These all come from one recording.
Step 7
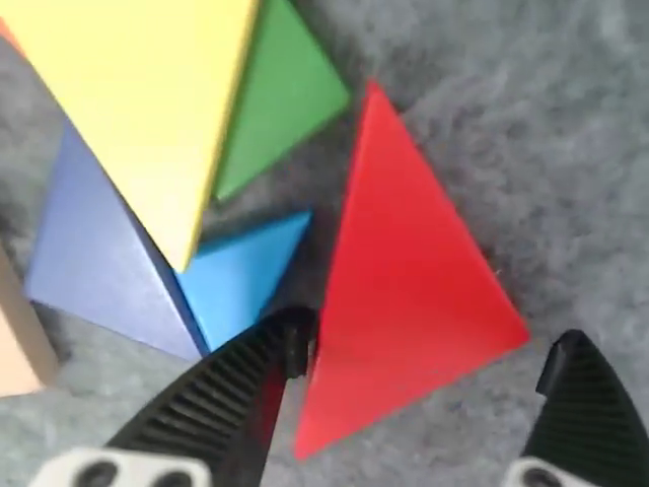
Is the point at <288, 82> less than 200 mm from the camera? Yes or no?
yes
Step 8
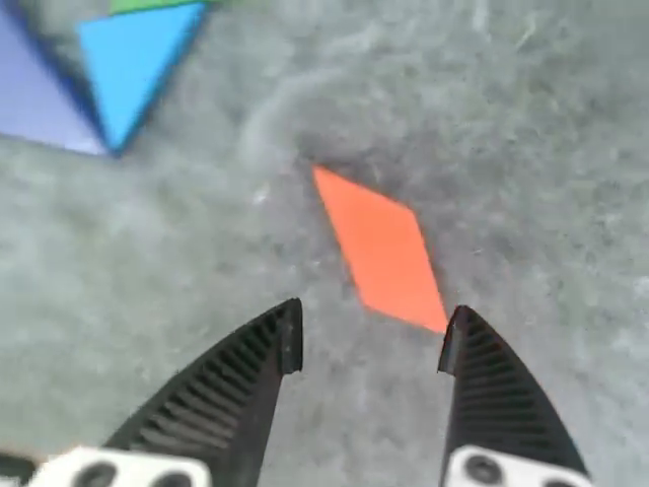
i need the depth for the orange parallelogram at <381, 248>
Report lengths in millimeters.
161 mm
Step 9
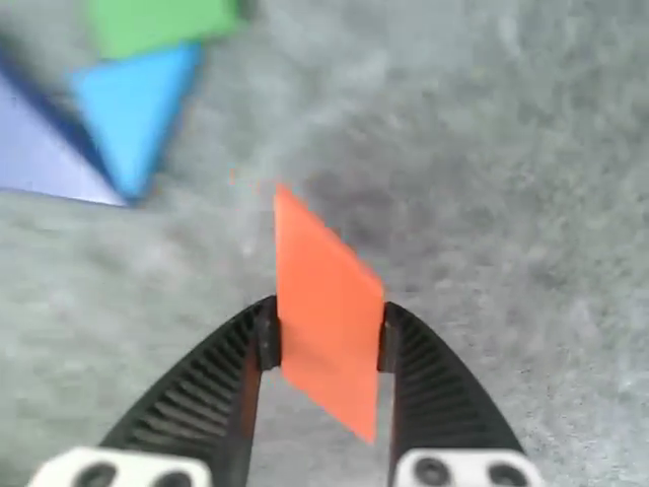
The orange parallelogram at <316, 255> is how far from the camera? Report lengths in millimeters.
116 mm
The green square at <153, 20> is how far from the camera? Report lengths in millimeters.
117 mm
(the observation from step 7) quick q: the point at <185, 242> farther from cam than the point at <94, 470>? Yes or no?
yes
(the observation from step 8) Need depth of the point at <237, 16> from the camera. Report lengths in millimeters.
136 mm
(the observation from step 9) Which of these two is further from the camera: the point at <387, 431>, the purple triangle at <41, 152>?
the point at <387, 431>
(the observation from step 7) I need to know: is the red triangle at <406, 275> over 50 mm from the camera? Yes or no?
yes
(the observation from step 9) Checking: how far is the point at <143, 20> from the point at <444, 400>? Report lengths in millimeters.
114 mm
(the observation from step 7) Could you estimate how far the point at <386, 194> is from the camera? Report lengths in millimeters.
95 mm
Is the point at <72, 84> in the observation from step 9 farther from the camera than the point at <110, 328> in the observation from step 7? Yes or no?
yes
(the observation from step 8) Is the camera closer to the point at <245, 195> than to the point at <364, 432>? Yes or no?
yes
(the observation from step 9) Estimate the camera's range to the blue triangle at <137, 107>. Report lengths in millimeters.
126 mm
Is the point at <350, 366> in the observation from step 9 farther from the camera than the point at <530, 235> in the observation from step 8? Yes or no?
no
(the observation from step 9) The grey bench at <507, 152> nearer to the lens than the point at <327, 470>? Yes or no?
yes
